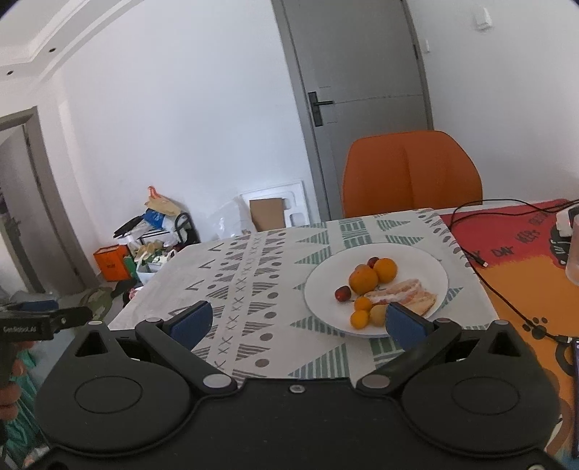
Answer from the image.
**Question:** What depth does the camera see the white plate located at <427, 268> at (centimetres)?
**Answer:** Approximately 37.5cm.

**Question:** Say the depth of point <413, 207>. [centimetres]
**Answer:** Close to 84.9cm.

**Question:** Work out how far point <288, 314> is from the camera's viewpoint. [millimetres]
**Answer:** Maybe 399mm.

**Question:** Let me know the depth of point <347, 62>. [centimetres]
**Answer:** Depth: 144.2cm.

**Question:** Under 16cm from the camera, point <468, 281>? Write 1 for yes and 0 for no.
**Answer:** 0

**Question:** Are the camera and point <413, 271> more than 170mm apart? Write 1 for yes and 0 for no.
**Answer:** 1

